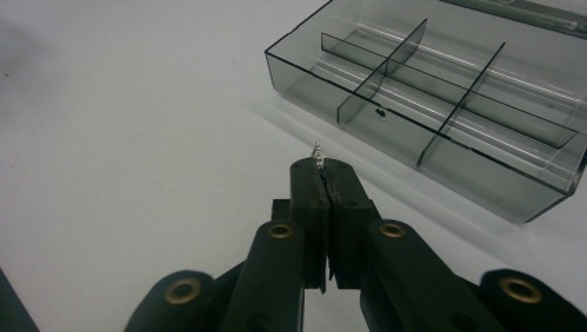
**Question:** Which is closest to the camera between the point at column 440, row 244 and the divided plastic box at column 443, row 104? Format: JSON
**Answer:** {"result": "point at column 440, row 244"}

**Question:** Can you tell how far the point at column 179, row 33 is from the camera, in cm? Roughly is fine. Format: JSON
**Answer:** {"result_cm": 31}

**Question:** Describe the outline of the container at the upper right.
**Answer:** It is a shallow rectangular shape with straight sides.

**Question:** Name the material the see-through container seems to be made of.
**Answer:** Clear plastic

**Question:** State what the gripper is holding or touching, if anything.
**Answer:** The gripper's closed tips seem to be holding a tiny, shiny, silvery object.

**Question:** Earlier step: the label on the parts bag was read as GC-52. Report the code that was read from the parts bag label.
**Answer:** The parts bag label read GC-52.

